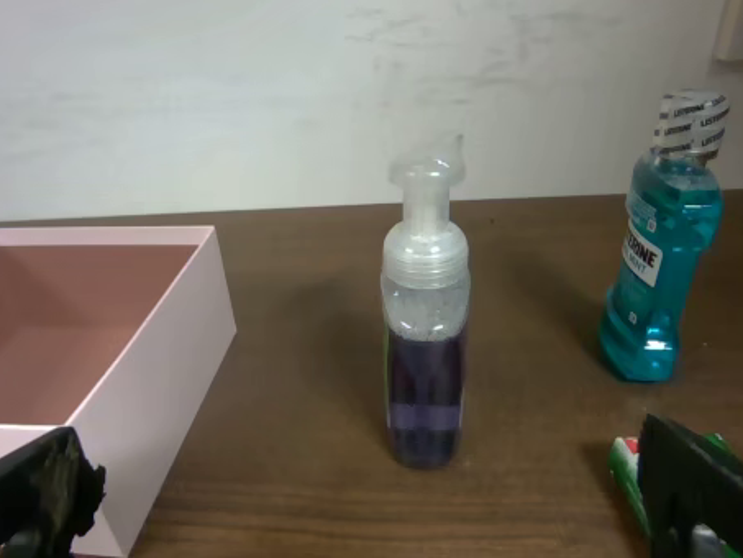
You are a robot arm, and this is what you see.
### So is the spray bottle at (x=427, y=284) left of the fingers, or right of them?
right

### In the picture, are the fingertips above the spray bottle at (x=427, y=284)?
no

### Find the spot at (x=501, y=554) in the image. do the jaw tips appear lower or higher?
higher

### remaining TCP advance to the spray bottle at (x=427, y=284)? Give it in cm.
approx. 14.0 centimetres

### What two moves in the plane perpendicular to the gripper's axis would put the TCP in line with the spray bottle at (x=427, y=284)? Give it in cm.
3.8 centimetres right; 3.7 centimetres down

